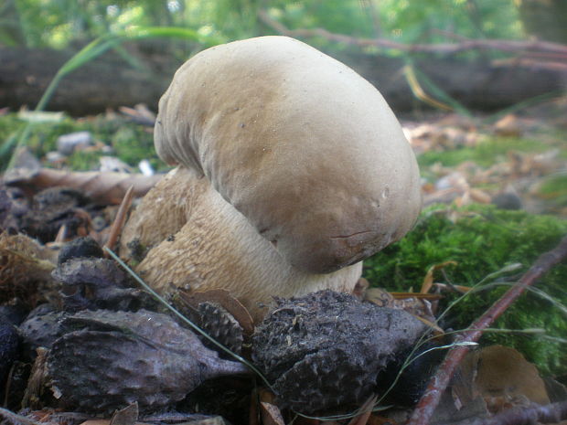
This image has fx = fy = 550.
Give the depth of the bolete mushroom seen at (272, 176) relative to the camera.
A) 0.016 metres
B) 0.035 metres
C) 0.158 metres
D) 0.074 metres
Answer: D
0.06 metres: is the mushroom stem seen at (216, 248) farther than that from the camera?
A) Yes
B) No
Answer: A
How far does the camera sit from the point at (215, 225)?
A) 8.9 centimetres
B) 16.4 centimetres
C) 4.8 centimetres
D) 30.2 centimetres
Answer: A
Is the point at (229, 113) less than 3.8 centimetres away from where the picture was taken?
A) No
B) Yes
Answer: A
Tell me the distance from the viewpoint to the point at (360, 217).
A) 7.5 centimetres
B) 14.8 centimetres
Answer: A
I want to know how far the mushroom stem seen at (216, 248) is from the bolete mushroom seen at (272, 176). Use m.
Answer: 0.020 metres.
